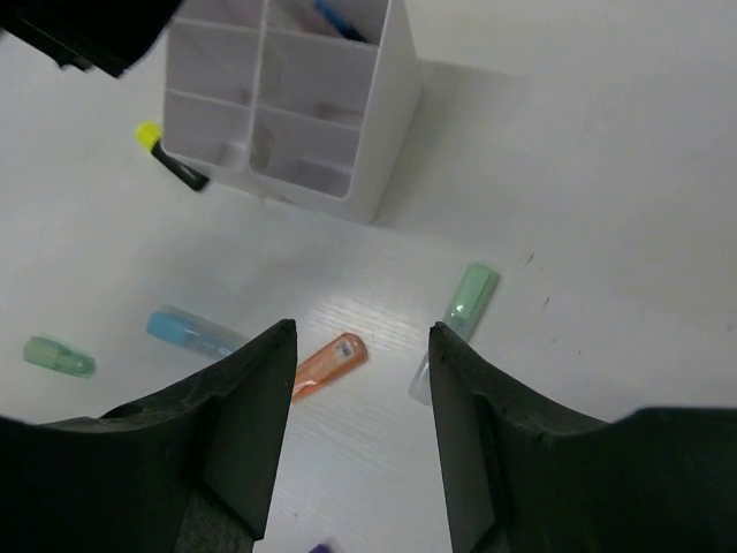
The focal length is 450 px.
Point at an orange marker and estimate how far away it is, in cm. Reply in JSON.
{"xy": [328, 363], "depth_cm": 37.6}
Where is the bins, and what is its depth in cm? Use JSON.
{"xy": [380, 115], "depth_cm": 33.4}
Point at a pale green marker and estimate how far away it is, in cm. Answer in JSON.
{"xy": [463, 311], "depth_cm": 35.7}
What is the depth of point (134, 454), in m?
0.05
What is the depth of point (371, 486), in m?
0.36
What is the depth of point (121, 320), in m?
0.46
